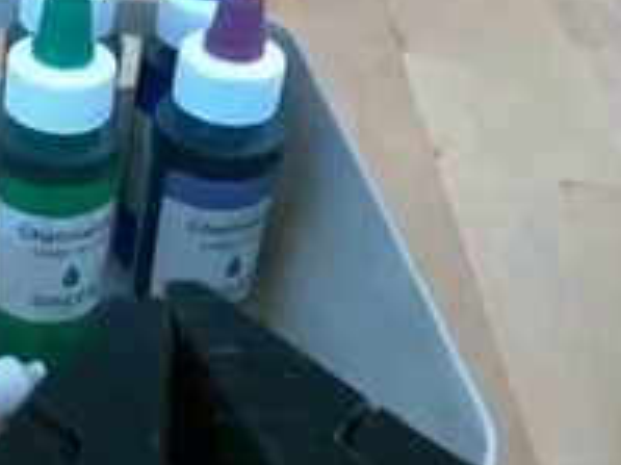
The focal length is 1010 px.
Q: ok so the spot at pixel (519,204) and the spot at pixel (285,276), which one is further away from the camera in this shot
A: spot at pixel (519,204)
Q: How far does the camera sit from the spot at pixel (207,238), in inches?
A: 10.9
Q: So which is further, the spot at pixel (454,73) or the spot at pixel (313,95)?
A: spot at pixel (454,73)
